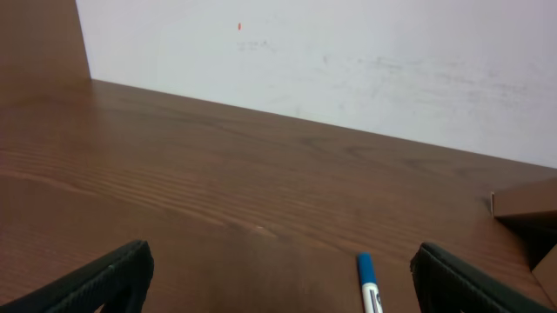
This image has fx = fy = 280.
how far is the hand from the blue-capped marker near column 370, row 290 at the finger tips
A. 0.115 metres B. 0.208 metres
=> B
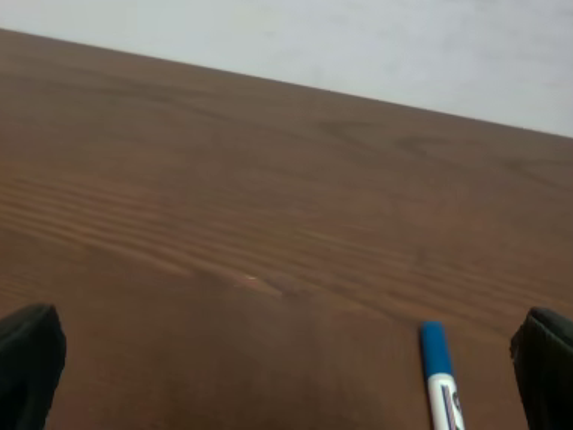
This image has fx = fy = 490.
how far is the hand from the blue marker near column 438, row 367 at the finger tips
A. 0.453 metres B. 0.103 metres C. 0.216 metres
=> C
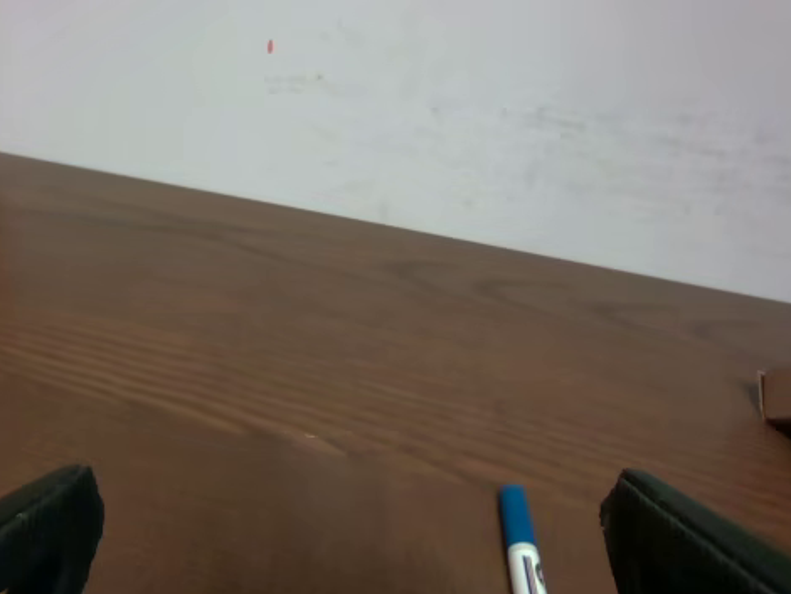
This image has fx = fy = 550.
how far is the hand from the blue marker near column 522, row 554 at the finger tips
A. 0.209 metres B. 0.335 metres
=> A
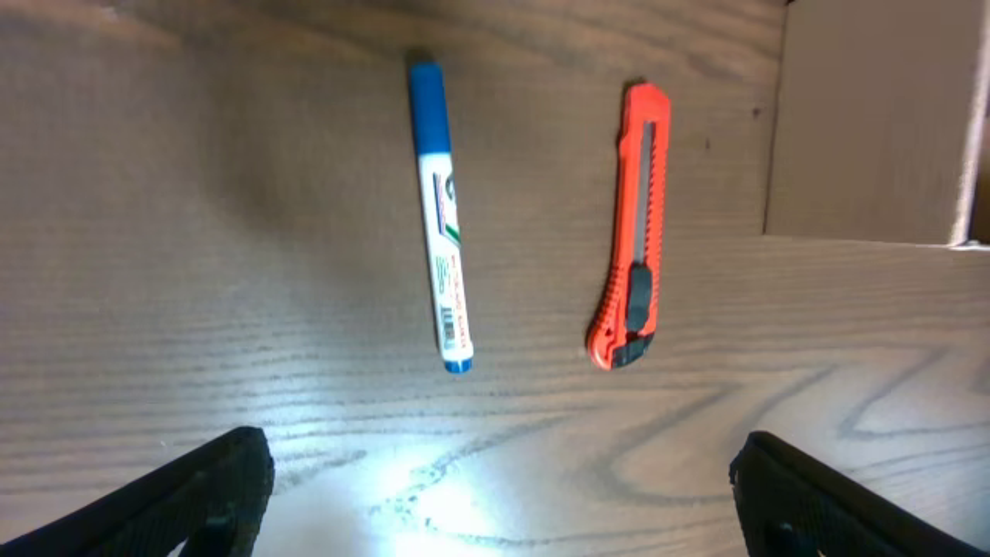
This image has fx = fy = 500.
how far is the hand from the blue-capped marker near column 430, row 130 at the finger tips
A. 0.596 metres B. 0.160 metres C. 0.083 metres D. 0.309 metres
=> B
